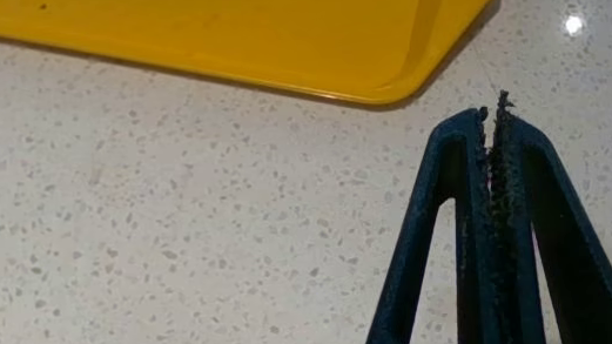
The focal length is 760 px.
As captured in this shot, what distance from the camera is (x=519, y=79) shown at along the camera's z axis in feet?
1.04

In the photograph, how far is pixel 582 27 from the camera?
1.058 feet

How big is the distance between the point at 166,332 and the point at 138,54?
0.12 m

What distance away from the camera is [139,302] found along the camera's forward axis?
0.983 feet

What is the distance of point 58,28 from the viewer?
13.82 inches

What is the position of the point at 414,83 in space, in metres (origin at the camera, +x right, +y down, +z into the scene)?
(0.044, -0.035, 0.302)

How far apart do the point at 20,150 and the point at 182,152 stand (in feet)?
0.22

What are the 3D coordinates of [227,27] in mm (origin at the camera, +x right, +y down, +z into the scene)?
(-34, -64, 344)

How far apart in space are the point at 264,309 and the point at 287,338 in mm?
14

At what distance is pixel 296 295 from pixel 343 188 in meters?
0.05

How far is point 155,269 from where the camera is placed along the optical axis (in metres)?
0.30

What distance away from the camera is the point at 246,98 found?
32.9 centimetres

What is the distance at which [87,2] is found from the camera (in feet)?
1.17

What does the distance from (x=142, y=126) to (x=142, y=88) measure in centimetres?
1.8

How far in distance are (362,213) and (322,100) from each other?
0.05 meters

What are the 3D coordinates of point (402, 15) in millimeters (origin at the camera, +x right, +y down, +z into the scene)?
(43, -70, 336)

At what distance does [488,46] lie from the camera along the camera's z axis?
1.065ft

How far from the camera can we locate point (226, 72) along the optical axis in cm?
32.7
